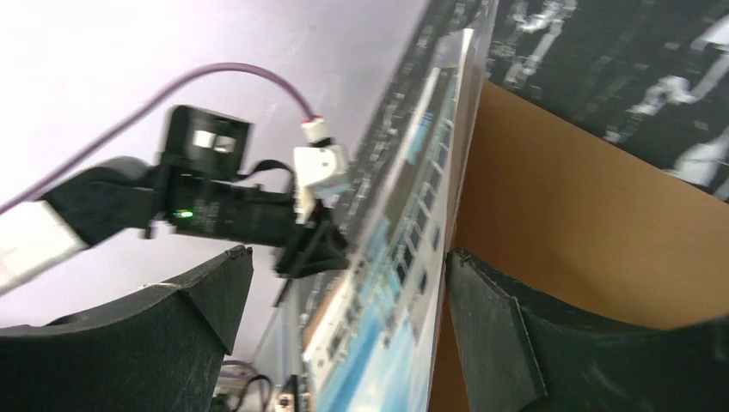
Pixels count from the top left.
The estimated depth of the point at [623, 246] from the camera is 7 inches.
Looking through the camera, the point at [1, 293] is about 12 inches away.
Of the point at [559, 331] and the point at [366, 301], the more distant from the viewpoint is the point at [366, 301].
The distance between the lens and the point at [458, 263] is 5 inches.
The distance separating the point at [623, 246] and the point at [458, 263] is roughly 4 inches.
